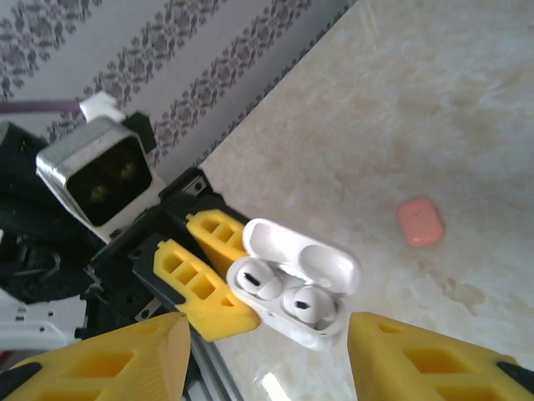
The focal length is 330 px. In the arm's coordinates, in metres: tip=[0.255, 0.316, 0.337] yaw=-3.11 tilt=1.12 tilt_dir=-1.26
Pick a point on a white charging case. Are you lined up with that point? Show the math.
White charging case: at (304, 259)
Spot straight below the gripper: (425, 394)
Error right in the image ≈ -0.006 m
Error up in the image ≈ 0.039 m
Image right, in the arm's axes = (cos(yaw), sin(yaw)) = (cos(-3.11), sin(-3.11)) = (-1.000, -0.032)
Image up, in the arm's axes = (-sin(yaw), cos(yaw)) = (0.032, -1.000)
Move = error right × image right + error up × image up = -0.006 × (-1.000, -0.032) + 0.039 × (0.032, -1.000) = (0.007, -0.039) m
New position = tip + move = (0.255, 0.316) + (0.007, -0.039) = (0.262, 0.277) m
Length of the move = √(0.007² + (-0.039)²) = 0.040 m
Lined up (within 0.02 m)? 0.040 ≥ 0.02, so no
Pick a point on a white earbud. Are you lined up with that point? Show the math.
White earbud: at (256, 279)
Spot straight below the gripper: (425, 394)
Error right in the image ≈ -0.027 m
Error up in the image ≈ 0.032 m
Image right, in the arm's axes = (cos(yaw), sin(yaw)) = (cos(-3.11), sin(-3.11)) = (-1.000, -0.032)
Image up, in the arm's axes = (-sin(yaw), cos(yaw)) = (0.032, -1.000)
Move = error right × image right + error up × image up = -0.027 × (-1.000, -0.032) + 0.032 × (0.032, -1.000) = (0.028, -0.031) m
New position = tip + move = (0.255, 0.316) + (0.028, -0.031) = (0.283, 0.285) m
Length of the move = √(0.028² + (-0.031)²) = 0.042 m
Lined up (within 0.02 m)? 0.042 ≥ 0.02, so no
